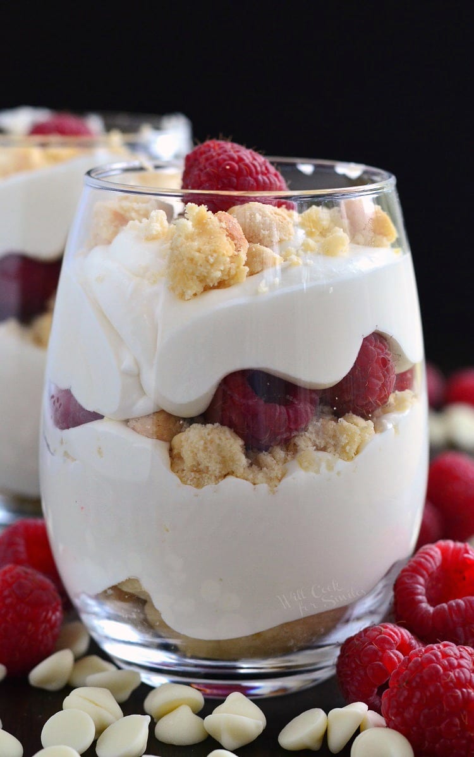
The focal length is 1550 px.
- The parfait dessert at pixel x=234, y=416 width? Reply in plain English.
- Close to 8.2 cm.
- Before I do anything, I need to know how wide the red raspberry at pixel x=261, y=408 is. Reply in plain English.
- roughly 2.1 cm
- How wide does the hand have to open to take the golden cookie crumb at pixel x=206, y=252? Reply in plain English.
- Close to 1.7 cm.
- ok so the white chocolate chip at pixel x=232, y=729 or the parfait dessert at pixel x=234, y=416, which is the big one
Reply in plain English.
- The parfait dessert, I'd say.
